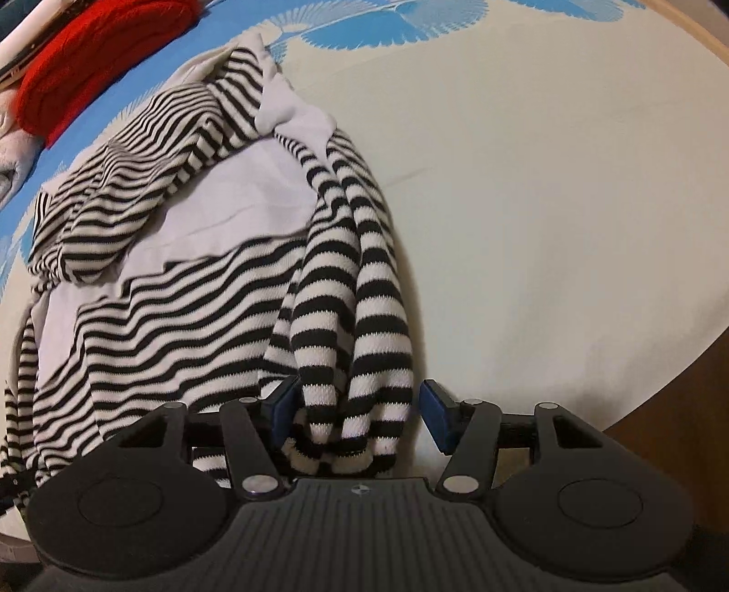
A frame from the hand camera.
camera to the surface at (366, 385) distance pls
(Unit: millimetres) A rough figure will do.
roughly 133 millimetres
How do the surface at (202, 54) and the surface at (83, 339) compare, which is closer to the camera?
the surface at (83, 339)
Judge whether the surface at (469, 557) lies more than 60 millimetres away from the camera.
no
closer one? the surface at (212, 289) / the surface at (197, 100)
the surface at (212, 289)
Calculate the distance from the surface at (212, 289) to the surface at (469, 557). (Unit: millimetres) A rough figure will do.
roughly 229 millimetres
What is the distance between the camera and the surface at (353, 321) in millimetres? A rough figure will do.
roughly 160 millimetres
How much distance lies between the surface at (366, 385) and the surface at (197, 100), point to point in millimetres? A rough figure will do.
roughly 329 millimetres
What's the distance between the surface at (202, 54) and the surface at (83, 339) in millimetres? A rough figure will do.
roughly 381 millimetres
